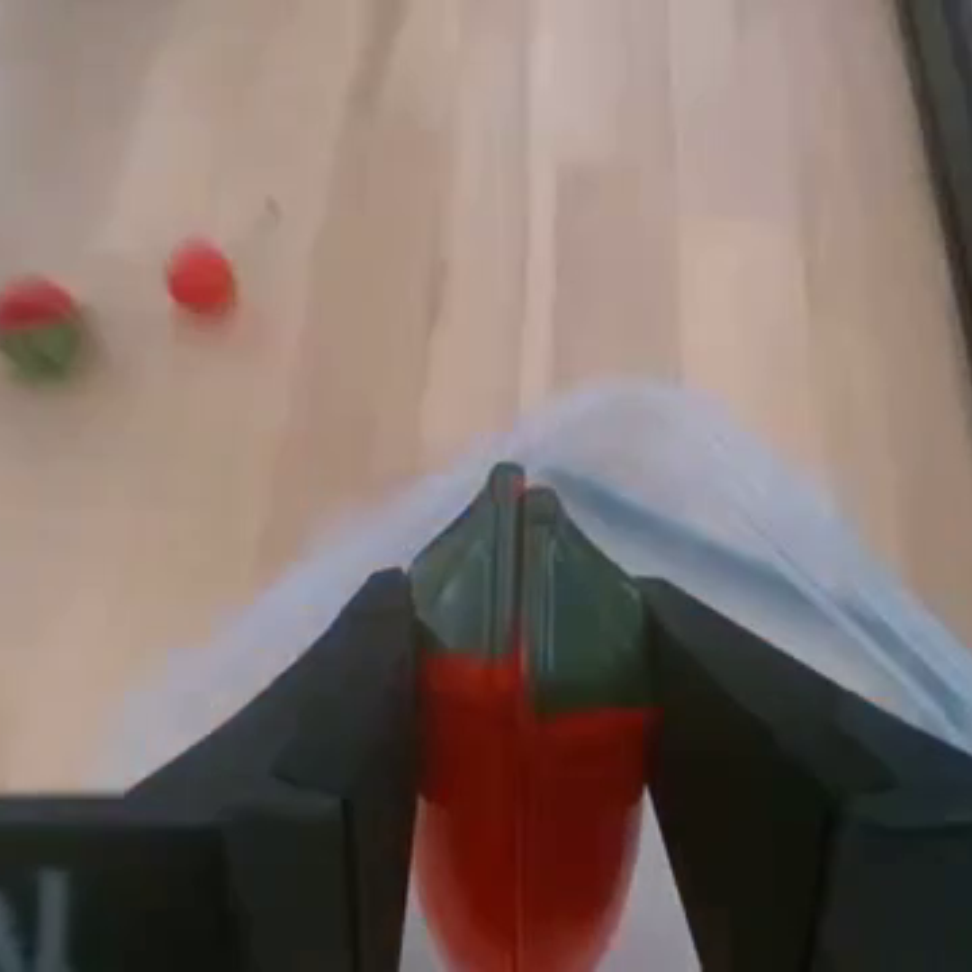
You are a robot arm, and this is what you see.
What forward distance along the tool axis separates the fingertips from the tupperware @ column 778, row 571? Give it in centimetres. 15.1 centimeters
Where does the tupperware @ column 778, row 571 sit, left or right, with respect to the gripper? right
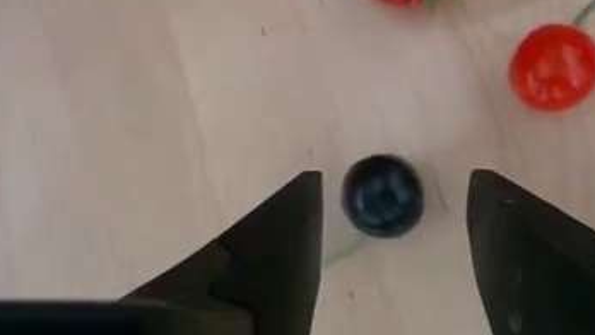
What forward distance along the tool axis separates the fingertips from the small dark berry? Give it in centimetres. 3.9 centimeters
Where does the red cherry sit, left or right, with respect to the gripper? right
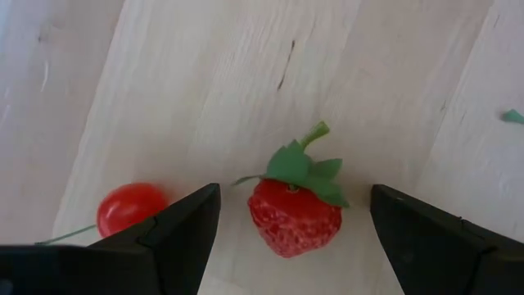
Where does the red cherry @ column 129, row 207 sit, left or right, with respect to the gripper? left
